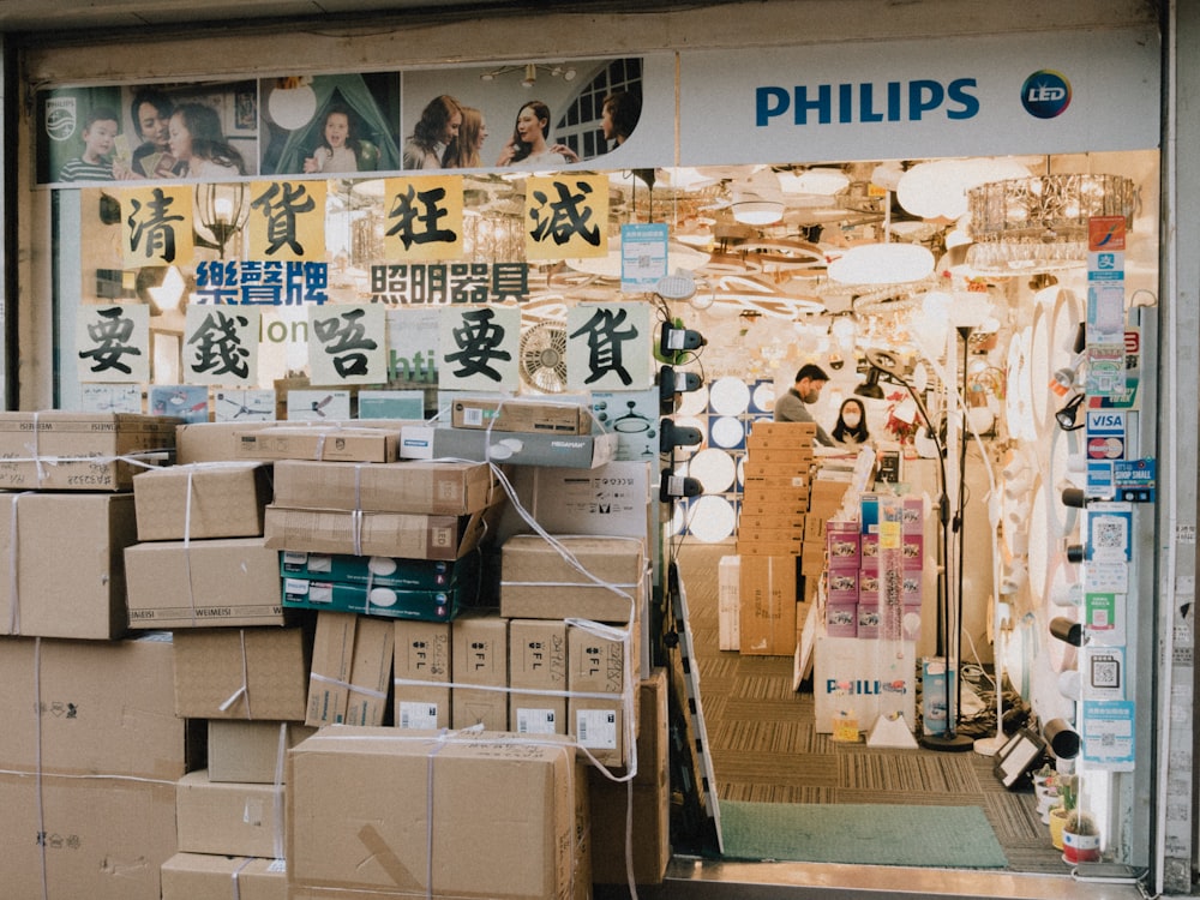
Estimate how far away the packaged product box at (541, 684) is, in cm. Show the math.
Edges: (536, 620), (536, 734)
True span ~ 33.0 cm
Apparent span = 734 - 620 = 114 px
Focal length ~ 1000 px
Distance from the camera = focal length * true span / apparent span = 1000 * 33.0 / 114 = 289.5 cm
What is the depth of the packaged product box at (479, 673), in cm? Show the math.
Edges: (480, 616), (479, 727)
True span ~ 32.6 cm
Apparent span = sqrt((480 - 479)**2 + (727 - 616)**2) = 111 px
Distance from the camera = focal length * true span / apparent span = 1000 * 32.6 / 111 = 293.7 cm
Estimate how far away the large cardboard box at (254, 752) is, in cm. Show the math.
Edges: (207, 726), (315, 730)
True span ~ 33.5 cm
Apparent span = sqrt((315 - 207)**2 + (730 - 726)**2) = 108 px
Distance from the camera = focal length * true span / apparent span = 1000 * 33.5 / 108 = 310.2 cm
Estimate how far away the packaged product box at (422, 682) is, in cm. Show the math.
Edges: (422, 622), (421, 729)
True span ~ 31.6 cm
Apparent span = sqrt((422 - 421)**2 + (729 - 622)**2) = 107 px
Distance from the camera = focal length * true span / apparent span = 1000 * 31.6 / 107 = 295.3 cm
